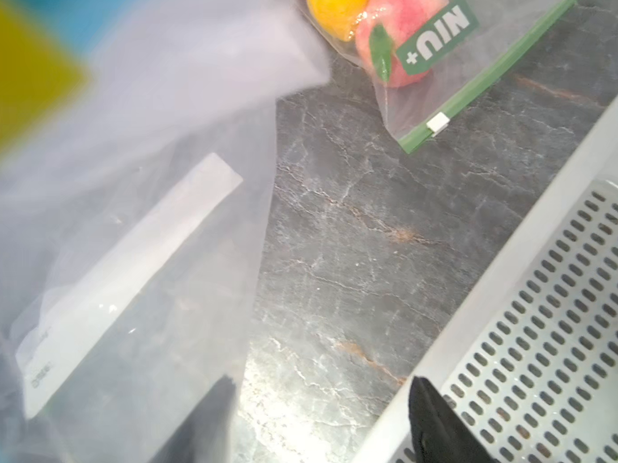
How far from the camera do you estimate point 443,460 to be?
67 millimetres

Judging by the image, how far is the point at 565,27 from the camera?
26.1cm

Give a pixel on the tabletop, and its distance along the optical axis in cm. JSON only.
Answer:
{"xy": [353, 245], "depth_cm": 26.7}

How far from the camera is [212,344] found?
278mm

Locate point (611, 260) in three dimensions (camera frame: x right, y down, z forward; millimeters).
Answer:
(230, 21, 219)

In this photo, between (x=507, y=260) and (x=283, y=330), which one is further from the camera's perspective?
(x=283, y=330)

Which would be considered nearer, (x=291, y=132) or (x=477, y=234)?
(x=477, y=234)

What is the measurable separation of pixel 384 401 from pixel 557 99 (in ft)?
0.921

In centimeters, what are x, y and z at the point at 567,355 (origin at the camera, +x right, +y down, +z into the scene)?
(19.1, 8.6, 21.6)

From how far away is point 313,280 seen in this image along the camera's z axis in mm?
269

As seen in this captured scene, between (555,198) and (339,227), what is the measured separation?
0.158 metres

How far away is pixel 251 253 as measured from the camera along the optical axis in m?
0.285

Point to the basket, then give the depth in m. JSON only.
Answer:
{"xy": [526, 254], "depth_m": 0.145}

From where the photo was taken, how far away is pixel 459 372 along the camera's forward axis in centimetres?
22.9

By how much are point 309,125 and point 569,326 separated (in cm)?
26.7

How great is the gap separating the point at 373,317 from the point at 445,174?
5.22 inches

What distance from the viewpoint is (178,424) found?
272 millimetres

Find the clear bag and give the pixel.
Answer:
[112, 263]

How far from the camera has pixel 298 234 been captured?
0.279 meters

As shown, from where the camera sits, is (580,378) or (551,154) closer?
(580,378)
